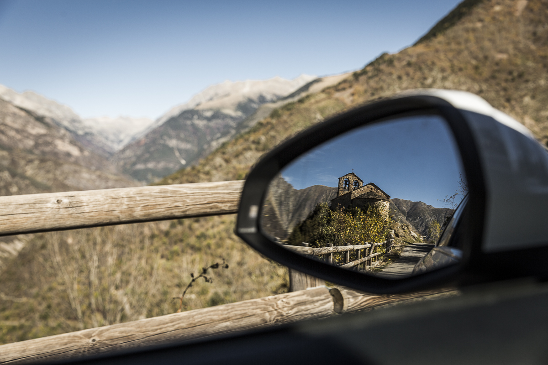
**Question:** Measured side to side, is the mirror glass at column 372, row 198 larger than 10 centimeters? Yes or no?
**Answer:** Yes

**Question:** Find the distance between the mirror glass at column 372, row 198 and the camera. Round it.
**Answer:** Approximately 29 centimeters

